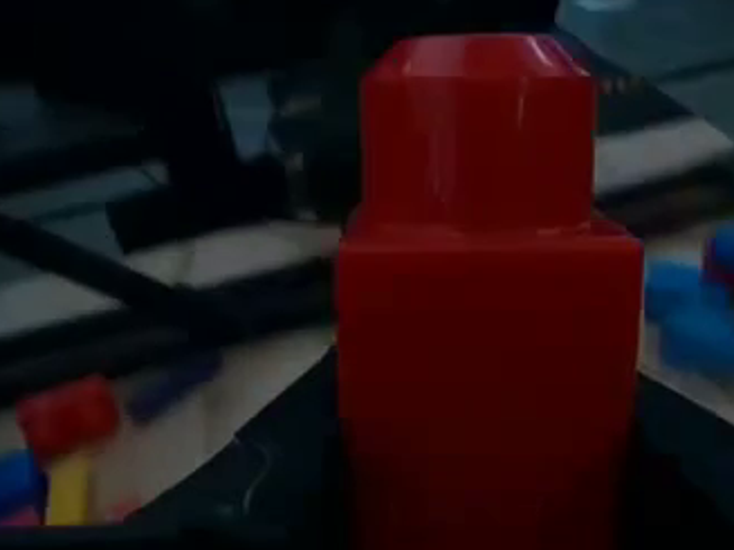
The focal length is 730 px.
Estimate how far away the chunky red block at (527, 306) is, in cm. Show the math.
Physical size: about 3.1 cm
Endpoints: (337, 306), (640, 306)
Size in the image = 640 - 337 = 303 px
Distance = focal length * physical size / size in the image = 730 * 3.1 / 303 = 7.5 cm
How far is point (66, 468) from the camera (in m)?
0.488
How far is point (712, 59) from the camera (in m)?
3.465
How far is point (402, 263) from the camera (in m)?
0.074
